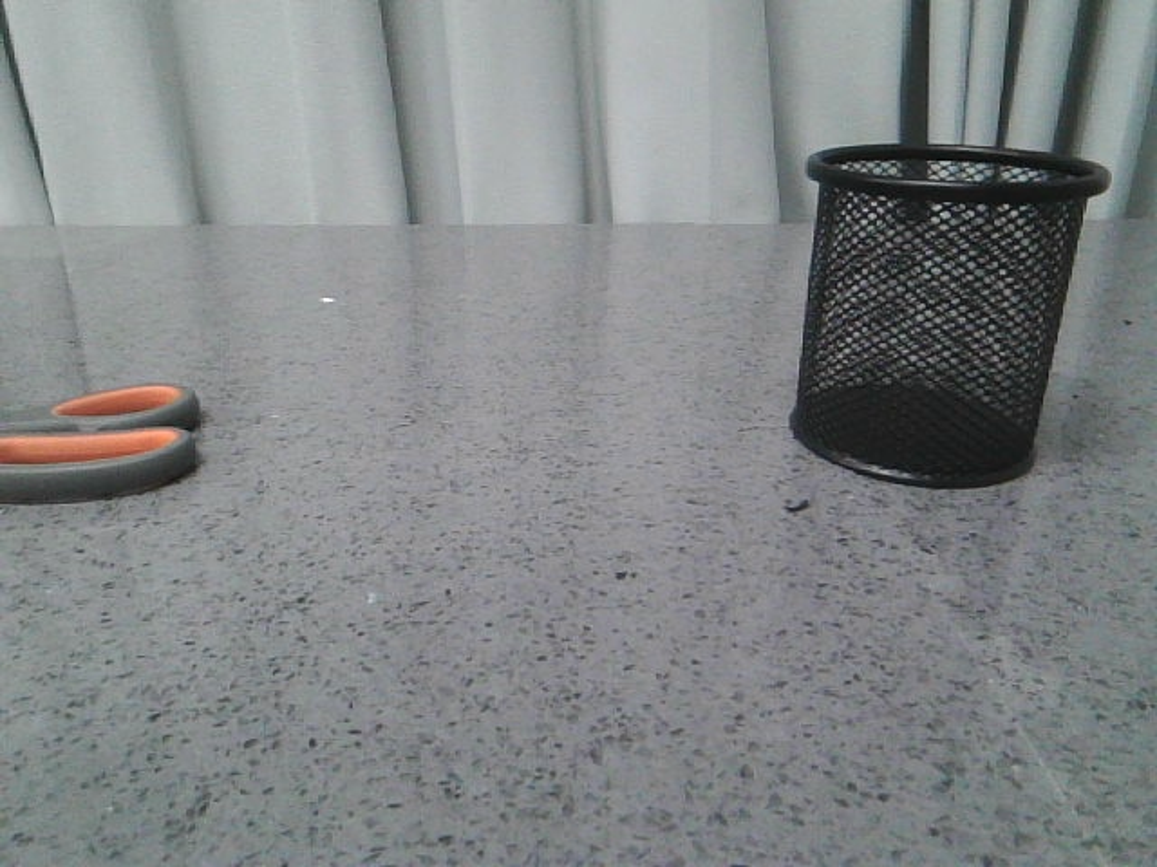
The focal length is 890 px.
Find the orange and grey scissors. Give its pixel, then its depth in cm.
(116, 441), 30.2 cm
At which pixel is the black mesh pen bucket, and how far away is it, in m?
(937, 275), 0.263 m
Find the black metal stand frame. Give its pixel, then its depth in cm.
(913, 107), 76.5 cm
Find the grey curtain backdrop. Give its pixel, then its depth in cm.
(114, 112), 63.8 cm
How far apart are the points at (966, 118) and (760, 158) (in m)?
0.157
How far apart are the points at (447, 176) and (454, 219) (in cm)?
3.4
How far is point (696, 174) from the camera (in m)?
0.657
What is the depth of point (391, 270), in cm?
68.5
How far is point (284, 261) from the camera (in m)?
0.721
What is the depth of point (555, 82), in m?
0.645
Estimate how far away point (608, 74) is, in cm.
65.8
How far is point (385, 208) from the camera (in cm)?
67.0
